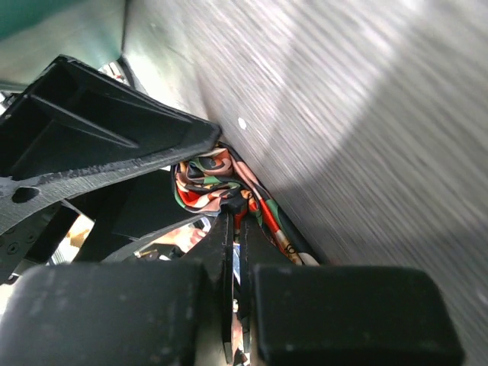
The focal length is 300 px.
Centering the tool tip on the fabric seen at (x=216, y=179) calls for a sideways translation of 1.1 cm to the left.
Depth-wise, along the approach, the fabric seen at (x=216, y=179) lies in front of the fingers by 0.9 cm.
